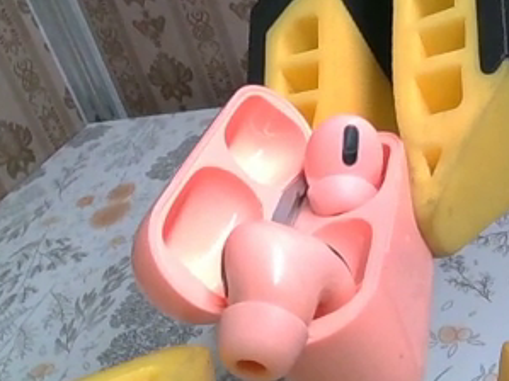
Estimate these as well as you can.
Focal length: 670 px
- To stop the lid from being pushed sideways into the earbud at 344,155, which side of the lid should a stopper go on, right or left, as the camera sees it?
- right
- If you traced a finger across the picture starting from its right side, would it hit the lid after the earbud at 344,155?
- yes
